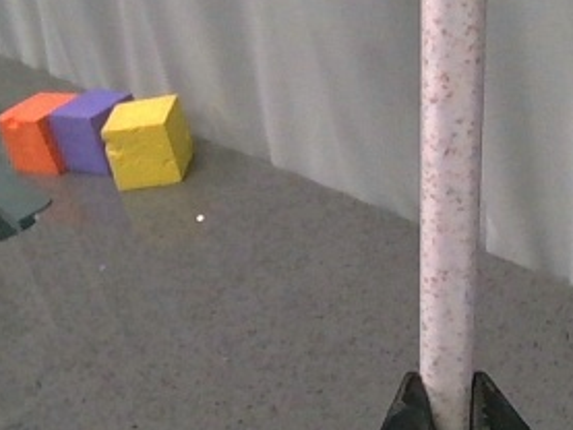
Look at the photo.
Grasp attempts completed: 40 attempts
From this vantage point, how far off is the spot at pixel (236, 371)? About 498mm.
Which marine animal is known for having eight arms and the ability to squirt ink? The octopus is known for having eight arms and squirting ink.
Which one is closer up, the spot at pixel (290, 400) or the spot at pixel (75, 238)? The spot at pixel (290, 400).
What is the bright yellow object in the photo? It is a yellow block.
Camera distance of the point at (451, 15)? About 77mm.
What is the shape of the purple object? The purple object is shaped like a cube.
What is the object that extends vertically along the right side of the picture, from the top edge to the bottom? It is a pale rod with reddish-brown speckles.
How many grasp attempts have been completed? 40 attempts
